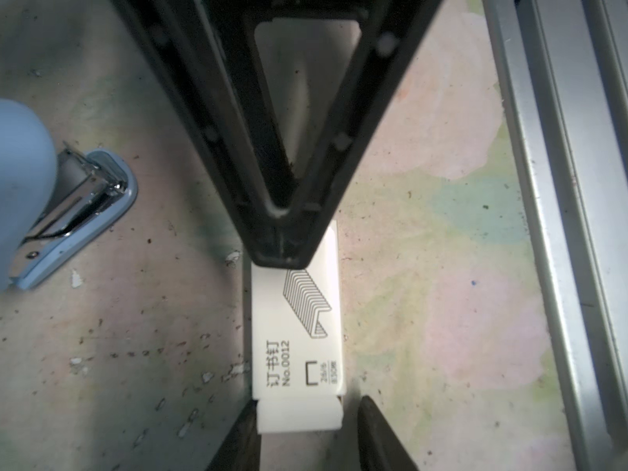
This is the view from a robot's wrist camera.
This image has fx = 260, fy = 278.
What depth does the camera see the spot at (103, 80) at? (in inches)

Approximately 4.7 inches

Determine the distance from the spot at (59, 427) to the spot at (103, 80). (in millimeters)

Approximately 134 millimeters

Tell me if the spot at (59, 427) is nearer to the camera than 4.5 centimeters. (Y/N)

N

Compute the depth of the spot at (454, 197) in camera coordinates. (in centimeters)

Approximately 11.2 centimeters

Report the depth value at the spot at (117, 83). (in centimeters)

Approximately 12.0 centimeters

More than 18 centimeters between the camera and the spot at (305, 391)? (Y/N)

N

